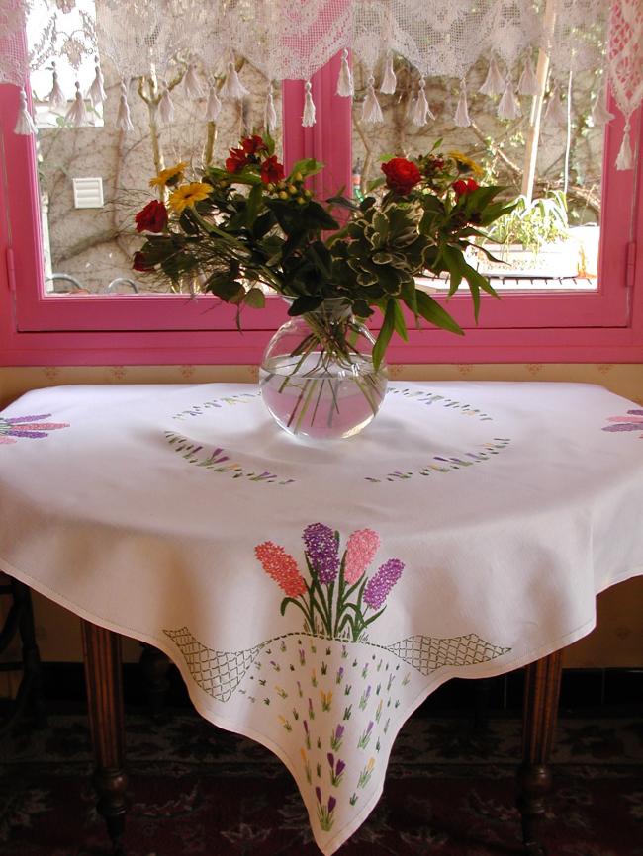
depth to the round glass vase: 6 ft
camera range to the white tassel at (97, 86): 7 ft
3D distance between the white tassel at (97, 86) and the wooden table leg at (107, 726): 3 ft
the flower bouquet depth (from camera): 6 ft
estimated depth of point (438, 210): 6 ft
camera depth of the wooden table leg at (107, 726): 6 ft
